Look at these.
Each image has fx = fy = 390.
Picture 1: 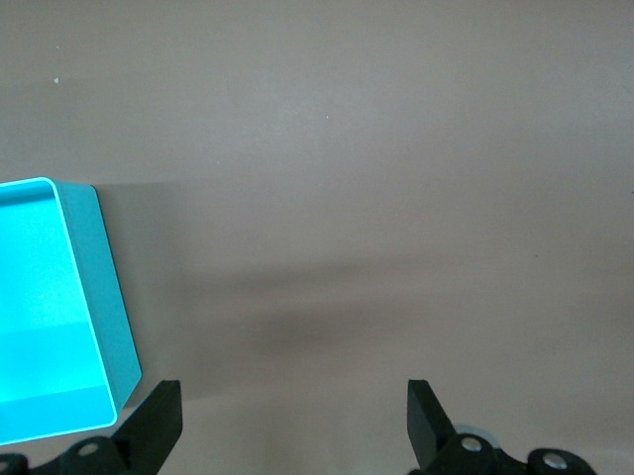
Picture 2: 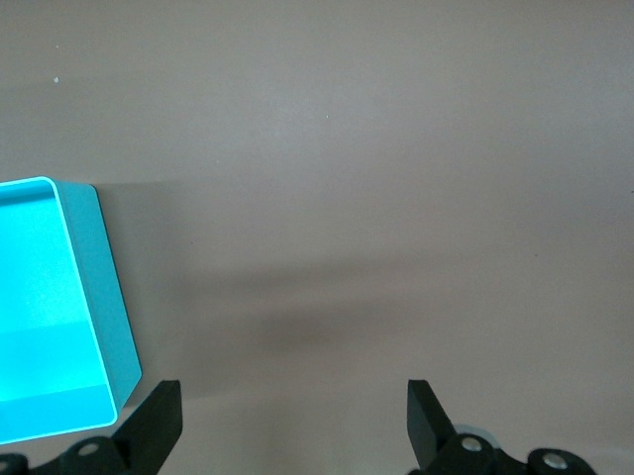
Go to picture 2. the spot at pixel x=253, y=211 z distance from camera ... 55.8 cm
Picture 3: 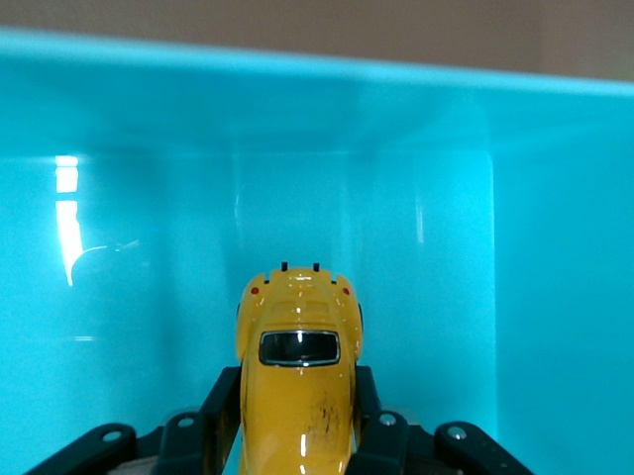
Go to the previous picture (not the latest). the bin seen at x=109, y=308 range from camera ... 52.3 cm
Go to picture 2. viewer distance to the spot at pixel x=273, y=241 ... 56.8 cm
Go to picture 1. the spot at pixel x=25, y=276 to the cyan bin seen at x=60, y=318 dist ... 7.8 cm
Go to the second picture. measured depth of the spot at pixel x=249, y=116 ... 53.4 cm
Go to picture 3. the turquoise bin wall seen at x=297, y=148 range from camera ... 20.3 cm
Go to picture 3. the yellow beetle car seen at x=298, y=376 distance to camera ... 12.9 cm
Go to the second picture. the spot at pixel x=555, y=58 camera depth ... 53.6 cm
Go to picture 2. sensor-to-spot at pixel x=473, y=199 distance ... 56.8 cm
